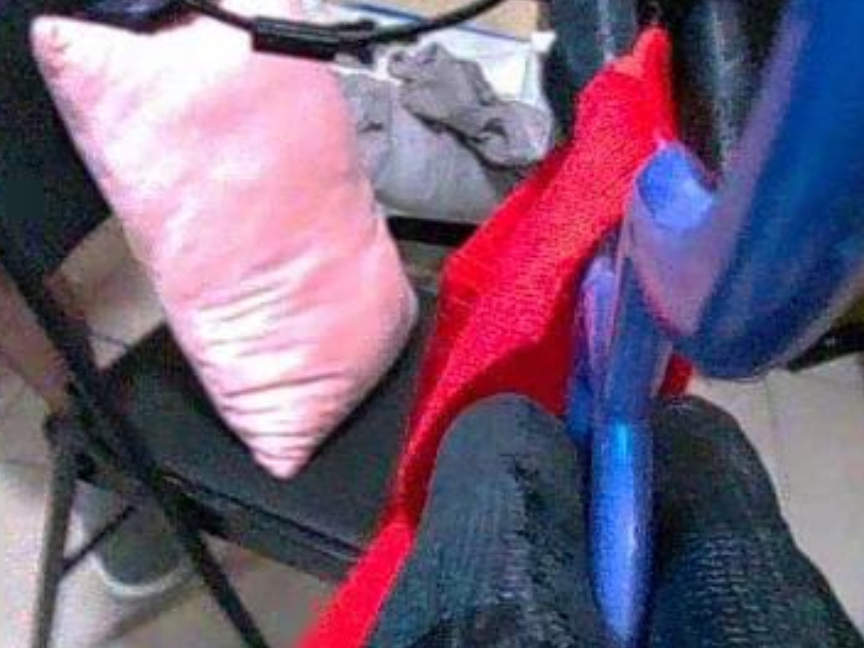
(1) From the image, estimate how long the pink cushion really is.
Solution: That's around 12.9 in.
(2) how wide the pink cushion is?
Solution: It measures about 7.9 in.
